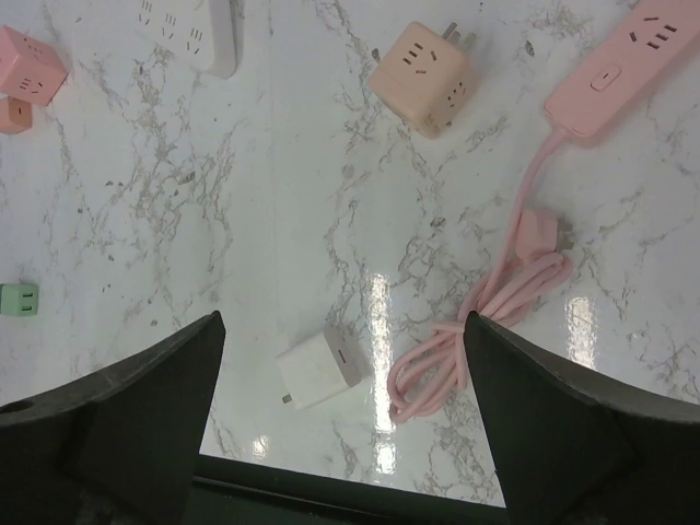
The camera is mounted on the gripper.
**Question:** Comparing the white charger with the pink power strip, which one lies farther from the fingertips of the gripper?
**Answer:** the pink power strip

**Question:** Which horizontal direction does the pink power strip take toward the peach cube adapter in this image, right or left?
**Answer:** left

**Question:** The white charger doesn't move. Which direction in the frame, up or down, does the peach cube adapter have to travel to reach it?
**Answer:** down

**Question:** If the gripper were moved 4 inches forward, would its fingertips pass beyond the peach cube adapter? Return a boolean.
**Answer:** false

